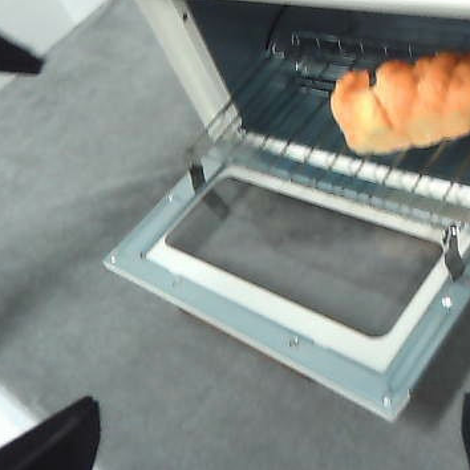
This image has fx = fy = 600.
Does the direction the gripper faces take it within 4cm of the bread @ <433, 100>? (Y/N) N.
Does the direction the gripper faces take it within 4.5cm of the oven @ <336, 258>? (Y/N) N.
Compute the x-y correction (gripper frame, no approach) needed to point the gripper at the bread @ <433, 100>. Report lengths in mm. Right 99mm, up 34mm.
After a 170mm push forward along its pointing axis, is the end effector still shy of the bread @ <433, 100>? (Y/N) Y.
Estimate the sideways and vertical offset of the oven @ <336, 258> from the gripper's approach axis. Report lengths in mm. Right 46mm, down 96mm.
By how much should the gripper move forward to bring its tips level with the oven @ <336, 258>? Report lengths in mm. Approximately 355mm.
